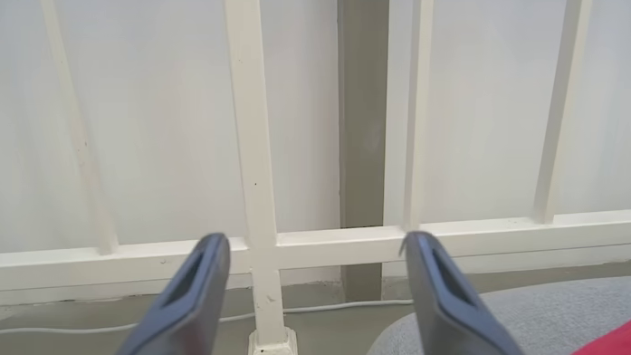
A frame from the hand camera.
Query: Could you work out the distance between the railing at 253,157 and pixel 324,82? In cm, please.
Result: 29.9
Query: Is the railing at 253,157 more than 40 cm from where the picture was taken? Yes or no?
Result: yes
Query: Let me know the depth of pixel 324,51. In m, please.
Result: 0.782
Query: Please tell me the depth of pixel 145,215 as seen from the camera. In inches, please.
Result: 32.3
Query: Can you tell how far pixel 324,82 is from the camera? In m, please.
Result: 0.800
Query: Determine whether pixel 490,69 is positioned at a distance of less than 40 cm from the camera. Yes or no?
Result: no
